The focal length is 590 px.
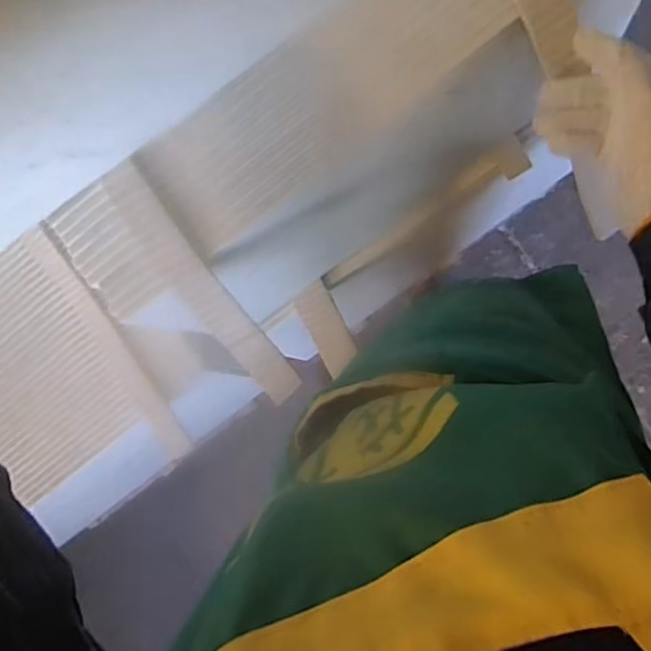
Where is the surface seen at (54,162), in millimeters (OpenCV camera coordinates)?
(-214, -129, 468)

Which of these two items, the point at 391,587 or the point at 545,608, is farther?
the point at 391,587

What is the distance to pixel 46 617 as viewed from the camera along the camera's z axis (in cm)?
27.4

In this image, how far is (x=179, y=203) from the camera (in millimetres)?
522

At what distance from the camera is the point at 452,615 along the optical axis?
0.715 feet

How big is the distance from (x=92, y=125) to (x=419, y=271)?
69.9 cm

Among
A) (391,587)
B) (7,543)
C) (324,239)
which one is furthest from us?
(324,239)

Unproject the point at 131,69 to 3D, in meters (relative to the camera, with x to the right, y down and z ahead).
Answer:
(-0.144, -0.190, 0.441)

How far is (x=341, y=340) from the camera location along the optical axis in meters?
0.836

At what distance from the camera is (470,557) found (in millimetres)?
226

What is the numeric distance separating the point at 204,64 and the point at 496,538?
1.367 feet

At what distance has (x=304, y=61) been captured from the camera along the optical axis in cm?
50.7

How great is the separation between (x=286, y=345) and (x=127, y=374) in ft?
0.938

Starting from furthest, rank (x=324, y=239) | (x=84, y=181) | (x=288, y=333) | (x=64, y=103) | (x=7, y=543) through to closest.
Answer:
(x=288, y=333)
(x=324, y=239)
(x=84, y=181)
(x=64, y=103)
(x=7, y=543)

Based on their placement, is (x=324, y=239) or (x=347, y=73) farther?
(x=324, y=239)

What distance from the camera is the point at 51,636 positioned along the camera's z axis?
270mm

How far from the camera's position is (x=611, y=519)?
21.4 centimetres

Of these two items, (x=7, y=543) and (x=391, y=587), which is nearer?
(x=391, y=587)

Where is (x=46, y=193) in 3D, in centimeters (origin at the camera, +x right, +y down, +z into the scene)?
(-23.2, -11.0, 49.5)

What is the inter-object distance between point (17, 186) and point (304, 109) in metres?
0.245

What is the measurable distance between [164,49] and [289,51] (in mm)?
108

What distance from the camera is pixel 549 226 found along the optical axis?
1230 millimetres

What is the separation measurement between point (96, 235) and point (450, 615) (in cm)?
45.1
